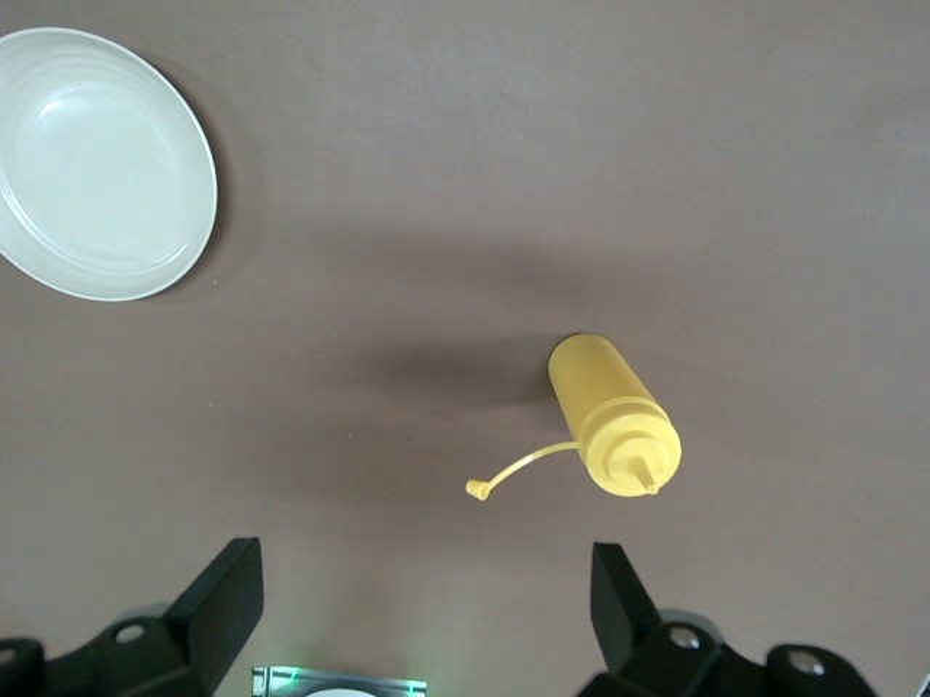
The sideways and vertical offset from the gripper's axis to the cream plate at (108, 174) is twenty-eight centimetres left and seventeen centimetres up.
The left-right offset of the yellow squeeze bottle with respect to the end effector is eleven centimetres right.
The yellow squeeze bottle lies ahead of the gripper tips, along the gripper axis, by eighteen centimetres.
